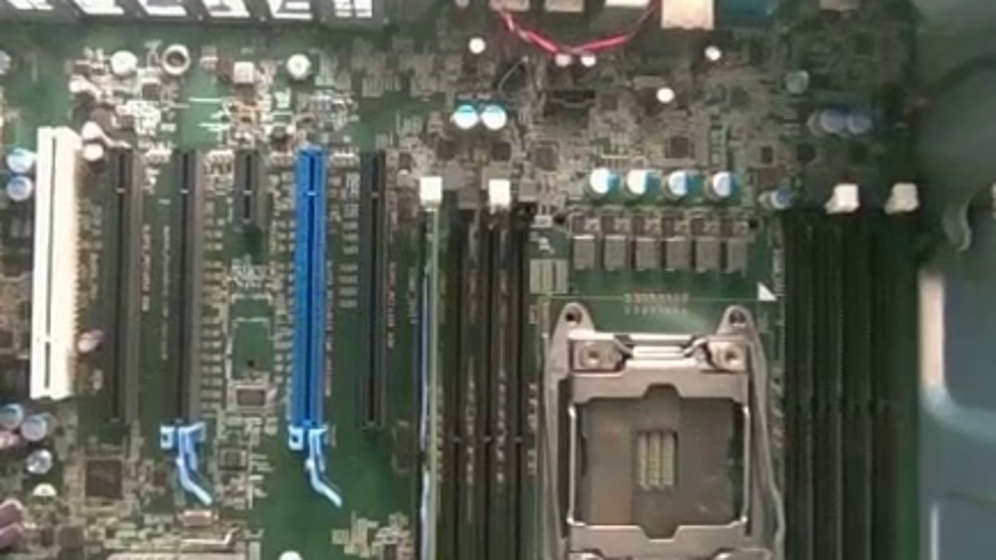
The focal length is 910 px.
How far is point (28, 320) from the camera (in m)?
0.300
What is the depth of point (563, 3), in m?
0.296
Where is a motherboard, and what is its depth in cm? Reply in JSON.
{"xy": [329, 308], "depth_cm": 30.5}
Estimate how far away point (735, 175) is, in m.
0.313
